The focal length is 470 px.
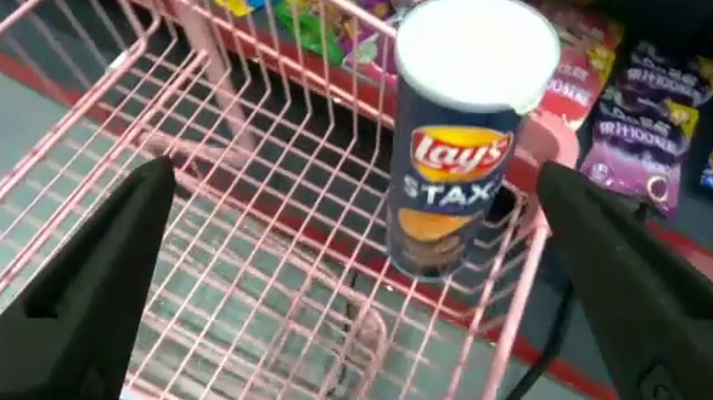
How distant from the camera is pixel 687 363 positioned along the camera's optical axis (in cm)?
7.8

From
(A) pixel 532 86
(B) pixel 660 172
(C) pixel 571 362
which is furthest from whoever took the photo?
(C) pixel 571 362

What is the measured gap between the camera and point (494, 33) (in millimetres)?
203

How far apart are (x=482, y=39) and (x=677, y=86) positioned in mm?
532

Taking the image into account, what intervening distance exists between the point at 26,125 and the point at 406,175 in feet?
3.647

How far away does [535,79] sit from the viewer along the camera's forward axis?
0.631 ft

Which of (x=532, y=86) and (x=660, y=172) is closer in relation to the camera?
(x=532, y=86)

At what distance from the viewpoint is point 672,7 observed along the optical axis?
24.44 inches

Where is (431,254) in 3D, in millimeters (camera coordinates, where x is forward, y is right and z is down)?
(313, 51, 37)

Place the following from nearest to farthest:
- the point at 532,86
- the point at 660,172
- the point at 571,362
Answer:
the point at 532,86 < the point at 660,172 < the point at 571,362

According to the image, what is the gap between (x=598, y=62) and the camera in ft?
1.864

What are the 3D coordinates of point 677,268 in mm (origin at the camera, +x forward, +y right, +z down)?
(90, 60, 13)

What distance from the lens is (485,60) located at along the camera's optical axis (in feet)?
0.647

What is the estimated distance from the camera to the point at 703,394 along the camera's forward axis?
74 mm

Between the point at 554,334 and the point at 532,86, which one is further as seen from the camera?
the point at 554,334

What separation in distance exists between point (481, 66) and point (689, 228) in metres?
0.461

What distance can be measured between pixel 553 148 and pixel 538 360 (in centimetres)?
69.2

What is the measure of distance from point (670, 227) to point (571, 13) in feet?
1.017

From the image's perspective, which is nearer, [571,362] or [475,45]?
[475,45]

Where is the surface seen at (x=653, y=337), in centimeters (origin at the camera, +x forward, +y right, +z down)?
(8.6, 5.3, 2.5)

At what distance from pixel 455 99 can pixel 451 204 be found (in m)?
0.080

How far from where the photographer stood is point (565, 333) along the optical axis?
876 mm

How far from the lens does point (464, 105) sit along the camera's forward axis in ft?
0.629
